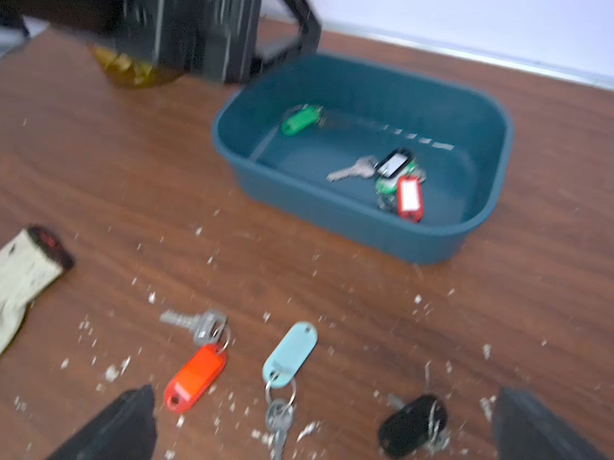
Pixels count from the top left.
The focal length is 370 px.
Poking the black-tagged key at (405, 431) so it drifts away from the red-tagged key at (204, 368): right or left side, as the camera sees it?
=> Left.
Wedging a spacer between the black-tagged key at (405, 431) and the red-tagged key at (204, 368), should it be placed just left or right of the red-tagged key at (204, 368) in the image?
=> Right.
